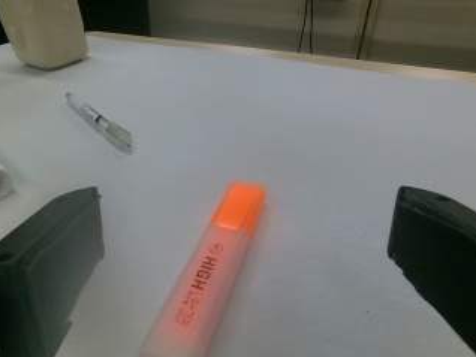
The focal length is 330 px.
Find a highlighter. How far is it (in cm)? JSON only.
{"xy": [178, 339], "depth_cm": 13.0}
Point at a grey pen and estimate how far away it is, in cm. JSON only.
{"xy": [119, 135], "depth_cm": 27.1}
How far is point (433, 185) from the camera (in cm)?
21.5
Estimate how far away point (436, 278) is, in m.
0.073
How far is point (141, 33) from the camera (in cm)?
134.8
